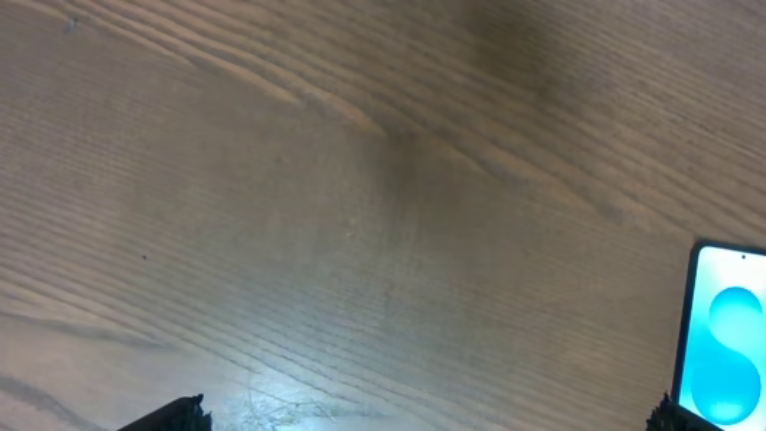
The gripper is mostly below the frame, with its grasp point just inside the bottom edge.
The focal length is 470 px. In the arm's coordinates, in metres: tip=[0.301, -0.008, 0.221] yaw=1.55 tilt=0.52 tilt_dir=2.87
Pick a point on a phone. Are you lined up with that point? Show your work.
Phone: pixel (737, 275)
Where the gripper would land: (382, 325)
Error right in the picture ≈ 0.260 m
Error up in the picture ≈ 0.036 m
Picture right, in the arm's axes = (cos(yaw), sin(yaw)) = (cos(1.55), sin(1.55)) = (0.021, 1.000)
Picture up, in the arm's axes = (-sin(yaw), cos(yaw)) = (-1.000, 0.021)
Move = error right * picture right + error up * picture up = 0.260 * (0.021, 1.000) + 0.036 * (-1.000, 0.021) = (-0.031, 0.261) m
New position = tip + move = (0.301, -0.008) + (-0.031, 0.261) = (0.270, 0.253) m
Distance to move = sqrt((-0.031)^2 + 0.261^2) = 0.263 m
Lined up (within 0.02 m)? 0.263 >= 0.02, so no
